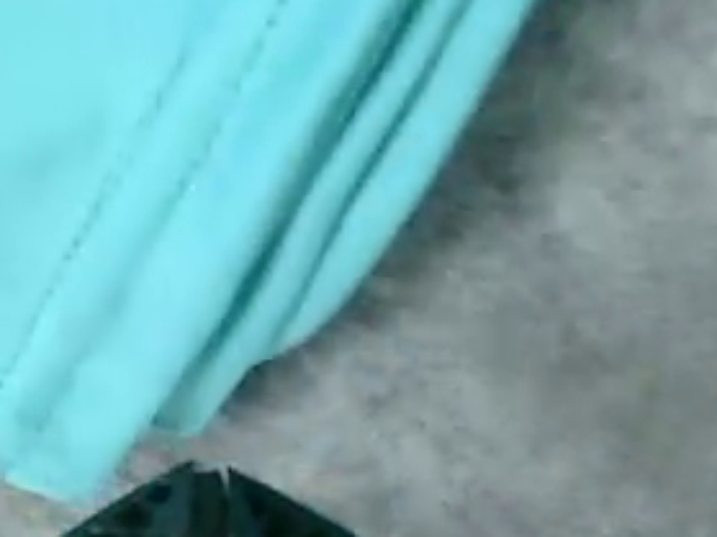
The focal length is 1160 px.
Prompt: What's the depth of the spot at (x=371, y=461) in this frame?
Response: About 17.5 cm.

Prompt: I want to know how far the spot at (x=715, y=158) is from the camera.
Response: About 14.8 cm.

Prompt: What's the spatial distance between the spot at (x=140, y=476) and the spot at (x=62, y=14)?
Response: About 7.4 cm.

